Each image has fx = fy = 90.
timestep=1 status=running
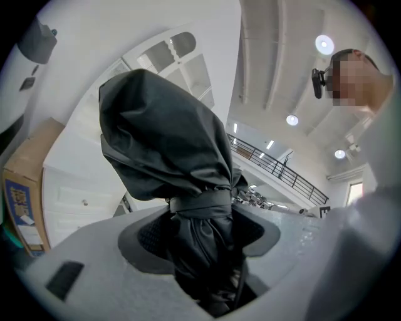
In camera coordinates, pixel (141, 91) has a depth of 6 cm.
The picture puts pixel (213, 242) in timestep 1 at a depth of 7 cm.
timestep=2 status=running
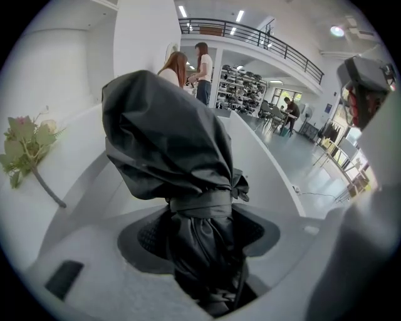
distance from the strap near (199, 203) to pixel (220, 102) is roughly 459 cm
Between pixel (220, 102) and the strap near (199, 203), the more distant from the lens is pixel (220, 102).
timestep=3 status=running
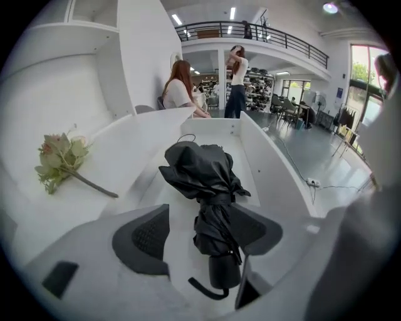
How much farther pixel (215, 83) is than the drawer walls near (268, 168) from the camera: 329 cm.
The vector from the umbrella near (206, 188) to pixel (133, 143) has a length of 18 cm.
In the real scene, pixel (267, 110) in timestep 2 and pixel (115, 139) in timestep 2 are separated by 400 cm, point to point.
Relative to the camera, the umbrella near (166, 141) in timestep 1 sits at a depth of 8 cm.
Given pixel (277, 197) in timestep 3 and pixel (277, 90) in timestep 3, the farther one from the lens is pixel (277, 90) in timestep 3.
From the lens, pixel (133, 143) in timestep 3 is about 18 cm away.
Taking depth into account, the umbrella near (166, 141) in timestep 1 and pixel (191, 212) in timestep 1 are 7 cm apart.
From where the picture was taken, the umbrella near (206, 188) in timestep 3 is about 12 cm away.
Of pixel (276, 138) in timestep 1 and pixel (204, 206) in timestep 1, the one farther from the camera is pixel (276, 138) in timestep 1.
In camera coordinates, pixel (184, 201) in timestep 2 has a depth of 9 cm.
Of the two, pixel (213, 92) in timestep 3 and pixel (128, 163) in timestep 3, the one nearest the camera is pixel (128, 163) in timestep 3.
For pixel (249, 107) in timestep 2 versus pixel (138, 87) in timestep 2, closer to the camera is pixel (138, 87) in timestep 2.
